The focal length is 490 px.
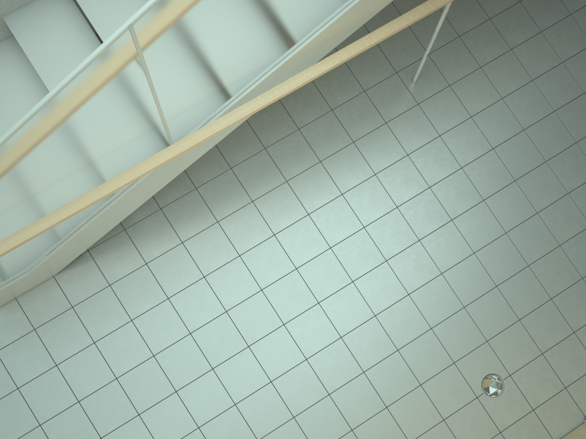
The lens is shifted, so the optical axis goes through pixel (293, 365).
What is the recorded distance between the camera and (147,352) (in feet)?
12.1

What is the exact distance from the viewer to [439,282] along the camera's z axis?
12.7 feet

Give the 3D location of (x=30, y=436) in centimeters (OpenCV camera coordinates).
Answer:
(-194, 53, 359)

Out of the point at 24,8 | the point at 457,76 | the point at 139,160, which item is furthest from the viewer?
the point at 457,76

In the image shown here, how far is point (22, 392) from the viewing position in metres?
3.62

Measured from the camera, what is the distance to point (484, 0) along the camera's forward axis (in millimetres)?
4152

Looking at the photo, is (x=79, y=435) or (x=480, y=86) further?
(x=480, y=86)

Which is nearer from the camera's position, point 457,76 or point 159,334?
point 159,334

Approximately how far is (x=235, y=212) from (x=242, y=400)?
4.88 ft

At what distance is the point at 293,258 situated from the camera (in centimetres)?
383

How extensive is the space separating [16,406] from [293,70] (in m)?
3.05

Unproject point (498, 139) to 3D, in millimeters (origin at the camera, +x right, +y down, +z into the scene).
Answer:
(1705, -1872, 4028)

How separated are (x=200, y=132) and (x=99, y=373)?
1863 millimetres

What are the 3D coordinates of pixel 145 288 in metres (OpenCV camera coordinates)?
(-1.14, -0.59, 3.75)

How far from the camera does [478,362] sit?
3.83 m

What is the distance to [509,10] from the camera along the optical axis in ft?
13.6

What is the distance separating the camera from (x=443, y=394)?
379 centimetres

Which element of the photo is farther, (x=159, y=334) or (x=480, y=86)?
(x=480, y=86)

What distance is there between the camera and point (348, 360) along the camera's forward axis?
377cm

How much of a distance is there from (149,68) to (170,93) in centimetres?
25

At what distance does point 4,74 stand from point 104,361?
7.16 ft

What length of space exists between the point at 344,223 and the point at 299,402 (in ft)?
4.83

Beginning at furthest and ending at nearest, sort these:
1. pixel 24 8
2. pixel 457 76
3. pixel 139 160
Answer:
pixel 457 76
pixel 24 8
pixel 139 160
